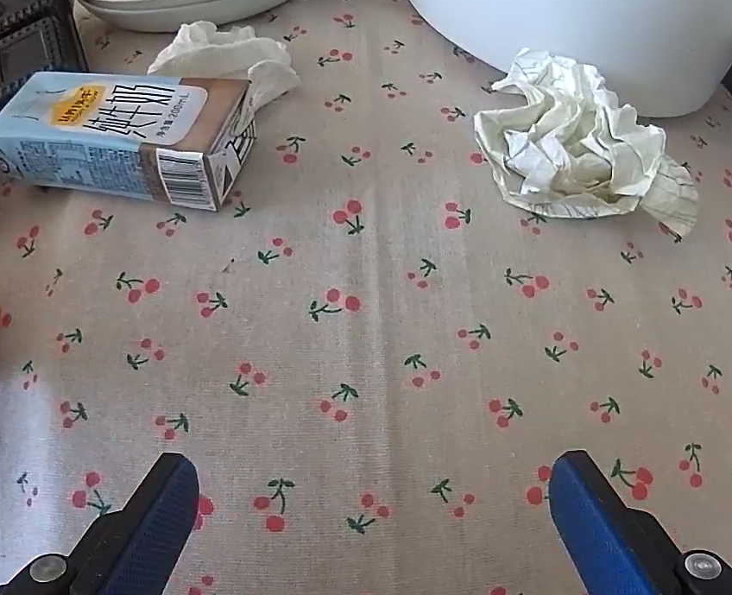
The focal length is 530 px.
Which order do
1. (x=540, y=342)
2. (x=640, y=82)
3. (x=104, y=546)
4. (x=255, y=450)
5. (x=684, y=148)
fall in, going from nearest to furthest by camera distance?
1. (x=104, y=546)
2. (x=255, y=450)
3. (x=540, y=342)
4. (x=640, y=82)
5. (x=684, y=148)

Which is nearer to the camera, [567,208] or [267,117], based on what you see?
[567,208]

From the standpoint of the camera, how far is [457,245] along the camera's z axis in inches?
8.27

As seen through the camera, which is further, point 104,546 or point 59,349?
point 59,349

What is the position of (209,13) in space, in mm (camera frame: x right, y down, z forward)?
(-87, -157, 255)

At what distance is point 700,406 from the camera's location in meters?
0.179

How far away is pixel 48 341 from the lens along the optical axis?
182 millimetres

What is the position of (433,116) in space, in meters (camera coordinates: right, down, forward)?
(0.033, -0.089, 0.249)

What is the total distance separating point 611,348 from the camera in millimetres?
190

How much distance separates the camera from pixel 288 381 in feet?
0.584

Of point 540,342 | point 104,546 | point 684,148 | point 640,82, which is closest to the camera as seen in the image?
point 104,546

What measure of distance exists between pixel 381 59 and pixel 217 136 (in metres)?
0.125

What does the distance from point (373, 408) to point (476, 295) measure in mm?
60

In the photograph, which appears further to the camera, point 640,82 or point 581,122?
point 640,82

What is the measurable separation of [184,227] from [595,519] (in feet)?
0.603

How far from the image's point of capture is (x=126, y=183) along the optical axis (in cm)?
19.6

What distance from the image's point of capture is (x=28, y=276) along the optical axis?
0.663 feet

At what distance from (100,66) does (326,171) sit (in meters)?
0.167

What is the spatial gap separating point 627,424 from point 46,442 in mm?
212

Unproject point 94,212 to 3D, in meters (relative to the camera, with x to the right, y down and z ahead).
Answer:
(-0.119, -0.038, 0.211)

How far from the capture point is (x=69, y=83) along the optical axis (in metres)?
0.202

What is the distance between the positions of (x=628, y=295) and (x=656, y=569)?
6.15 inches

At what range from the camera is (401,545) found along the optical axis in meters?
0.151
